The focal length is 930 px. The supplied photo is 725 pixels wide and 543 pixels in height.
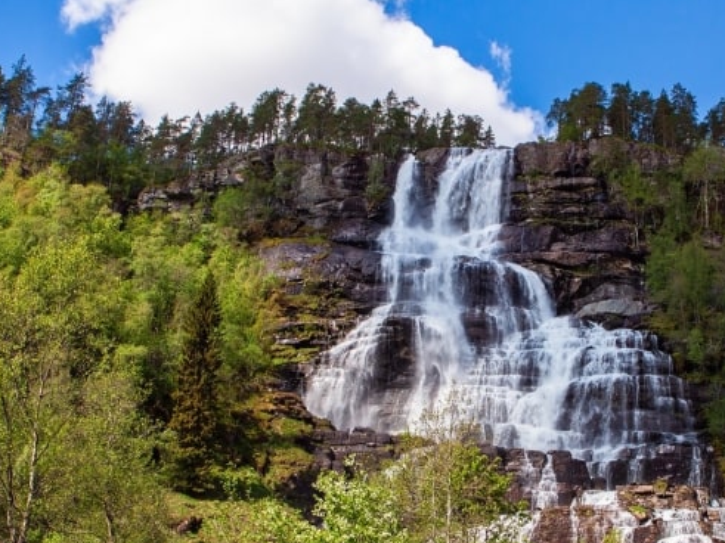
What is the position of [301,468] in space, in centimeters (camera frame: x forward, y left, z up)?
(6840, 427, -1445)

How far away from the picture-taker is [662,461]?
6839cm

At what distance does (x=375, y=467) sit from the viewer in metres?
65.6

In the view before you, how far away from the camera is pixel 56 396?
29.1 meters

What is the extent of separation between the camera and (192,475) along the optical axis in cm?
6400

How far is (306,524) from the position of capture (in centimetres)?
2554

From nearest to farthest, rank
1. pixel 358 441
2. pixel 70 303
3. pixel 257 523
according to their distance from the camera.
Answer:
pixel 257 523 → pixel 70 303 → pixel 358 441

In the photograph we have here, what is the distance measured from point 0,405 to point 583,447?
52.4 metres

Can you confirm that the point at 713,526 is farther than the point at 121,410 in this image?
Yes

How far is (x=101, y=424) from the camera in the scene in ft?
110

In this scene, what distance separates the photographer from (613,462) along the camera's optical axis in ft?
222

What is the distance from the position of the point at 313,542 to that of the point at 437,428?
22.3 feet

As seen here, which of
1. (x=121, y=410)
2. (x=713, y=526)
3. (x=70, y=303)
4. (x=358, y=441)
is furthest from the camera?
(x=358, y=441)

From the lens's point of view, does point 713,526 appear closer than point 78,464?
No

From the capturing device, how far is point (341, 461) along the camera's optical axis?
6948 cm

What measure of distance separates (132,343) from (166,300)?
363 inches

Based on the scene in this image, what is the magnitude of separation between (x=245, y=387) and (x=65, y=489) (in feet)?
162

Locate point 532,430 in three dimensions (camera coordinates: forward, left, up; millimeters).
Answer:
(73440, -13720, -12847)

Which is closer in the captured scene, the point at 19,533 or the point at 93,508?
the point at 19,533

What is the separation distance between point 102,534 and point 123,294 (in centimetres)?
4197

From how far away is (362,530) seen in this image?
2368cm

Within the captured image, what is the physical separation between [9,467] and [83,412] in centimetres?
660

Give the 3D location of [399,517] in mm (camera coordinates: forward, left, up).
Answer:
(27026, -1109, -7218)
